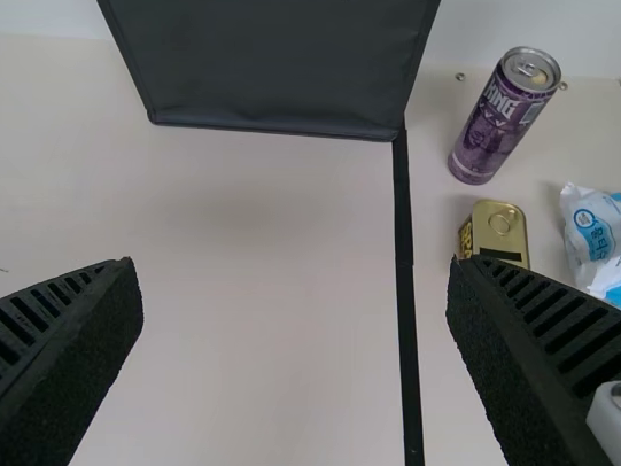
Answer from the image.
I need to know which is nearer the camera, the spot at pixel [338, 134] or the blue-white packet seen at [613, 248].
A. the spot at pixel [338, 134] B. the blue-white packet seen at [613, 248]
B. the blue-white packet seen at [613, 248]
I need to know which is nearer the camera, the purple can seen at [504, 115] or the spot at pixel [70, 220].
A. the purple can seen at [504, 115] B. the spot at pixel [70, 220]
A. the purple can seen at [504, 115]
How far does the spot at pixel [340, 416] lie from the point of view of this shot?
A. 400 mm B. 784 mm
A. 400 mm
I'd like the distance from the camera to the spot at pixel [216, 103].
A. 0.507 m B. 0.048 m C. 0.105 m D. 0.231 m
A. 0.507 m
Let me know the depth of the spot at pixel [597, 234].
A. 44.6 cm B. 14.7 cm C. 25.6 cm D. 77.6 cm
A. 44.6 cm
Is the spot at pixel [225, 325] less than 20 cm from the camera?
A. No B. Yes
A. No
